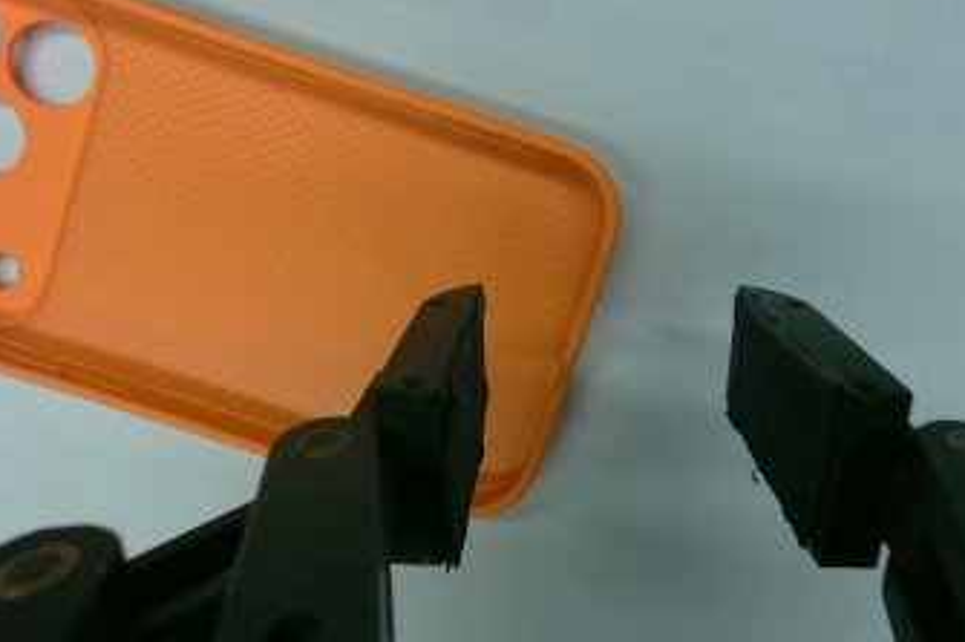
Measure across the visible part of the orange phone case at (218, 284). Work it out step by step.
Physical size ≈ 7.6 cm
Edge pixels: (173, 425), (294, 56)
Size in pixels = √((294 − 173)² + (425 − 56)²) = 388 px
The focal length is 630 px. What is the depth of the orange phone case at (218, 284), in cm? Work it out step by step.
Depth = focal length × physical size / size in pixels = 630 × 7.6 / 388 = 12.3 cm
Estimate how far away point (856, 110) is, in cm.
12.5
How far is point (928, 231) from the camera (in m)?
0.13
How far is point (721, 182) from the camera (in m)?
0.13
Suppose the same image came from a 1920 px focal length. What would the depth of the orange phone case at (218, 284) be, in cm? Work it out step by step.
Depth = focal length × physical size / size in pixels = 1920 × 7.6 / 388 = 37.6 cm
